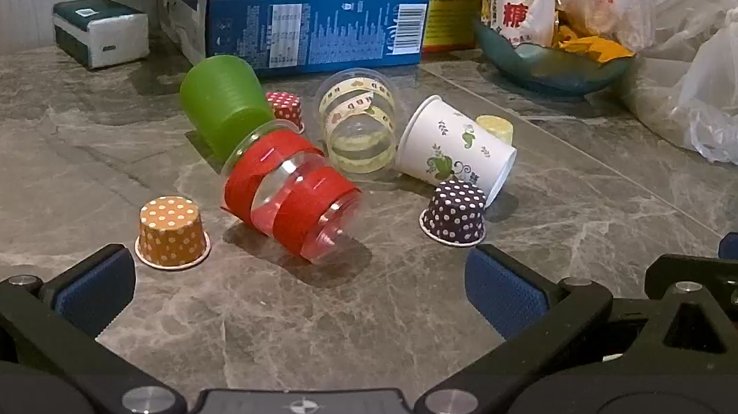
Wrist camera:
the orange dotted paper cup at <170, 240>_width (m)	0.04
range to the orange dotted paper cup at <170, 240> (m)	0.30
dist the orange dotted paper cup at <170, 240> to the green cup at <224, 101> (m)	0.14
